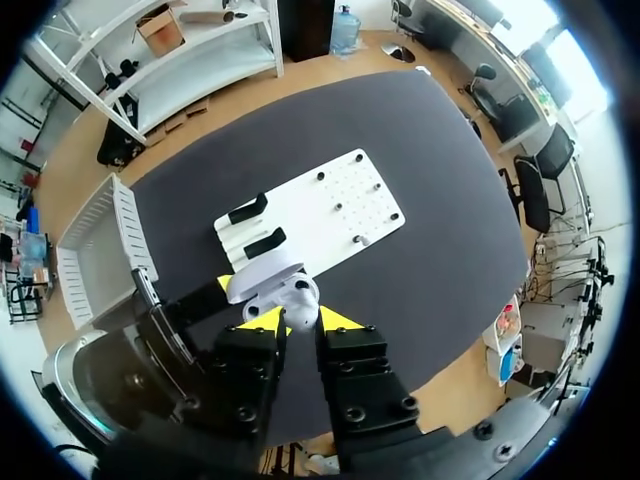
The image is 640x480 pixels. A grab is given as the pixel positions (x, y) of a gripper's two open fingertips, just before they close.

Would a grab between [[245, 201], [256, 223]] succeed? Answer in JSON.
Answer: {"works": true}

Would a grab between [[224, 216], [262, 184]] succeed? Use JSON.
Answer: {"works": false, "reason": "slips"}

